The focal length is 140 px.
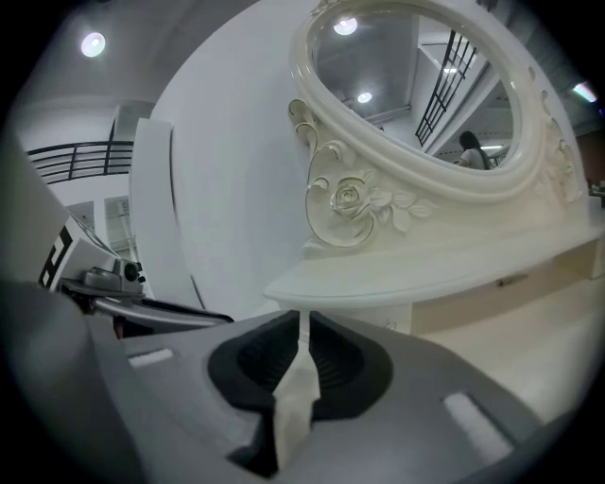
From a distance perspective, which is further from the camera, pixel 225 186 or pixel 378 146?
pixel 225 186

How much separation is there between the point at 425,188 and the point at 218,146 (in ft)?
1.936

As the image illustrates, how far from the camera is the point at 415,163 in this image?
0.156 meters

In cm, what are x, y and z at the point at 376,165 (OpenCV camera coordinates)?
(11.3, -11.8, 19.1)

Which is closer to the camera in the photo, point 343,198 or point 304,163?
point 343,198

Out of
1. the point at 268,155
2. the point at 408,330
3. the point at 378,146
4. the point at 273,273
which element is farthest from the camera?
the point at 273,273

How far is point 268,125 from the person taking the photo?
30.1 cm

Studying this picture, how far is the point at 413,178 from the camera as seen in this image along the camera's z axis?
165 millimetres

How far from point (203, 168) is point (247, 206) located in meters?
0.315

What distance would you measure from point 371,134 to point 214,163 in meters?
0.510

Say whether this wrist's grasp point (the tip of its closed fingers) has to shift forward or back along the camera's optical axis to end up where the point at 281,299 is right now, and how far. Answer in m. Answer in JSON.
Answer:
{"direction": "forward", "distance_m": 0.056}

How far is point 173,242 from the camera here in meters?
0.640

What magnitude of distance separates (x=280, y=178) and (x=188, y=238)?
2.125 feet

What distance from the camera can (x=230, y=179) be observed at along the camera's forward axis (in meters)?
0.398

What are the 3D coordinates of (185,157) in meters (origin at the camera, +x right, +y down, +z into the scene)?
(-0.597, -0.429, 0.534)

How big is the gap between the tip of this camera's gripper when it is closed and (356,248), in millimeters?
166

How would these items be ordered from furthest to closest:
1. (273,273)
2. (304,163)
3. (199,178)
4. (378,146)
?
(199,178), (273,273), (304,163), (378,146)

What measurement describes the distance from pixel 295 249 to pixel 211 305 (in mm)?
678

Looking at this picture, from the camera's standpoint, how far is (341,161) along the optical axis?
0.216m

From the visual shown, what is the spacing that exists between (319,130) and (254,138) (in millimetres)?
211

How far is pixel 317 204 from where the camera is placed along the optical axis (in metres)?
0.253

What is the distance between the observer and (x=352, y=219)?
0.220 m

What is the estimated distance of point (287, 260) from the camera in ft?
1.162

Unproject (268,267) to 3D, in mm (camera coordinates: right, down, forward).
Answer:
(-97, 70, 389)

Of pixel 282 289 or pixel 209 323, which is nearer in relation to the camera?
pixel 209 323

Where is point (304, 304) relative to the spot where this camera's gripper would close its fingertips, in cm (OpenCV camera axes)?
(0.8, 1.3, 3.5)

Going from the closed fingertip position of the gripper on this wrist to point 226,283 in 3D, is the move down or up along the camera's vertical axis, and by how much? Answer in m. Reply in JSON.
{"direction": "down", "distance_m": 0.112}
